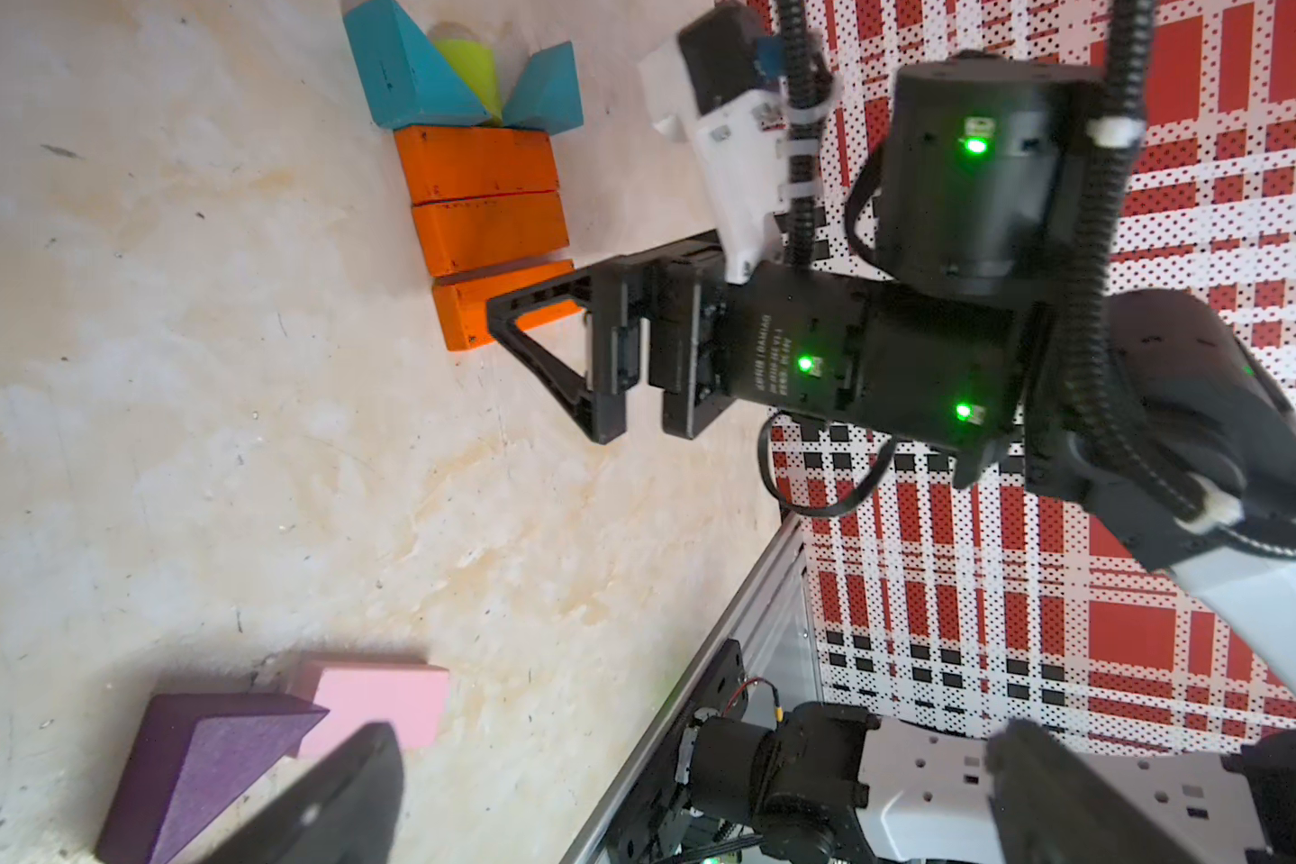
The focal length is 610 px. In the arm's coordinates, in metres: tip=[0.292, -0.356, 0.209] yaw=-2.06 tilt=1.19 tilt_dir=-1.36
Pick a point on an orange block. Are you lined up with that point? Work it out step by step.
Orange block: pixel (460, 163)
Going straight down, the gripper lands at: (138, 646)
Gap right in the image ≈ 0.082 m
Gap up in the image ≈ 0.184 m
Image right, in the arm's axes = (cos(yaw), sin(yaw)) = (cos(-2.06), sin(-2.06)) = (-0.470, -0.883)
Image up, in the arm's axes = (-sin(yaw), cos(yaw)) = (0.883, -0.470)
Move = gap right × image right + gap up × image up = 0.082 × (-0.470, -0.883) + 0.184 × (0.883, -0.470) = (0.124, -0.159) m
Target = tip + move = (0.292, -0.356) + (0.124, -0.159) = (0.416, -0.515) m
Distance to move = √(0.124² + (-0.159)²) = 0.202 m
Lined up (within 0.02 m)? 0.202 ≥ 0.02, so no
